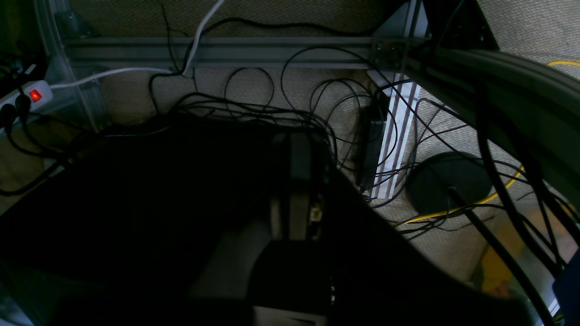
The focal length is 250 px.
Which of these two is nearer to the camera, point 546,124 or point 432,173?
point 546,124

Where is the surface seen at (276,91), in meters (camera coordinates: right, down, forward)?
(-0.048, -0.192, 0.635)

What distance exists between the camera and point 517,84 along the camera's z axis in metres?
0.211

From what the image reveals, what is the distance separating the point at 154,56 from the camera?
56.6 cm

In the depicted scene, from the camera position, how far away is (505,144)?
0.208m

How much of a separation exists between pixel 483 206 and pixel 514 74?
0.636 meters

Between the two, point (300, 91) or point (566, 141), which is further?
point (300, 91)

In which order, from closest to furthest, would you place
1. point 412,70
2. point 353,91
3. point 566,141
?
point 566,141
point 412,70
point 353,91

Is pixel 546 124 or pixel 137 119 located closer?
pixel 546 124

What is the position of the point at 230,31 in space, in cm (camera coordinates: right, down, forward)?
(-14.8, -30.9, 56.4)

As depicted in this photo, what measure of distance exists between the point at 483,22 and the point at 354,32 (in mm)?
269

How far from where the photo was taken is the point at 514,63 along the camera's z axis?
0.236 meters

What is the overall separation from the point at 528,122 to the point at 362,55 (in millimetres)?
376

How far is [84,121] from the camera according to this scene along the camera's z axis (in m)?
0.672

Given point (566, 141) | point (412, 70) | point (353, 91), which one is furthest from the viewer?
point (353, 91)

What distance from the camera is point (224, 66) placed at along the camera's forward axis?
1.836 feet

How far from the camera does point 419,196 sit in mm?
710

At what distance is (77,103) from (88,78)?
10.7 centimetres

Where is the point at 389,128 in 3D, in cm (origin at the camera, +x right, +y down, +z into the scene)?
(23.2, -9.2, 60.2)

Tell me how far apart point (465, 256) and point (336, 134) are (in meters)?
0.608

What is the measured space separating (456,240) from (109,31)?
1137 mm

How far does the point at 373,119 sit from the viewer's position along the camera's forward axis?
1.938 feet

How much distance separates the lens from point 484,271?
0.750 meters
